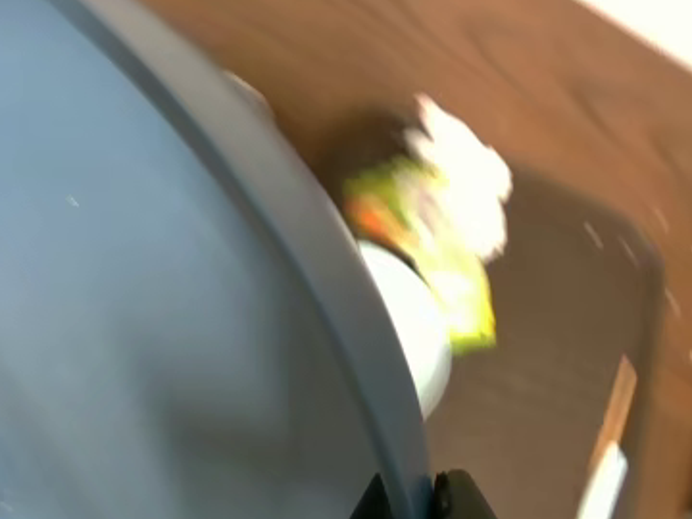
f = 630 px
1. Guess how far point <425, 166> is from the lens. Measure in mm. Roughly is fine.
It's roughly 454 millimetres from the lens.
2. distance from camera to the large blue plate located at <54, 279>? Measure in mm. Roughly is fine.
The large blue plate located at <54, 279> sits about 139 millimetres away.
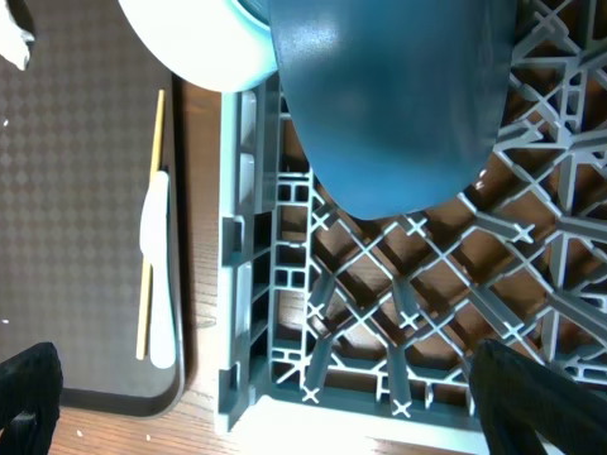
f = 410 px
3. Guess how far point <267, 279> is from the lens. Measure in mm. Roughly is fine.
It's roughly 325 millimetres from the lens.
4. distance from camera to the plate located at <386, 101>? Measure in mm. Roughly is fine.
The plate located at <386, 101> sits about 133 millimetres away.
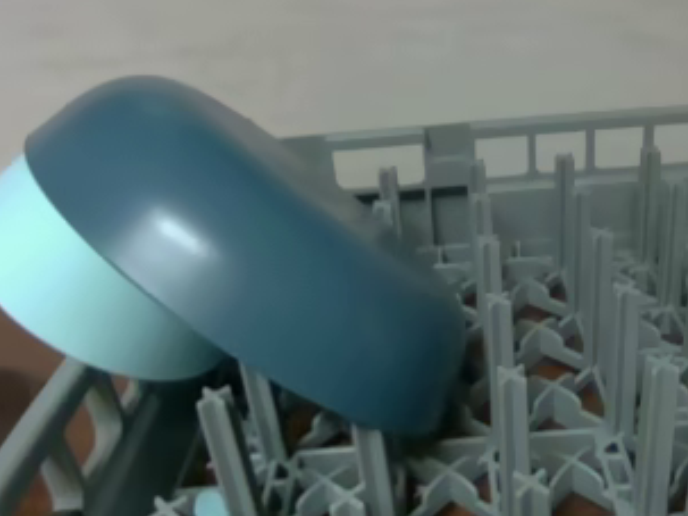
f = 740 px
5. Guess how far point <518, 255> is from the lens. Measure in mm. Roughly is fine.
It's roughly 489 millimetres from the lens.
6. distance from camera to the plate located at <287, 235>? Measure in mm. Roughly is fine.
The plate located at <287, 235> sits about 250 millimetres away.
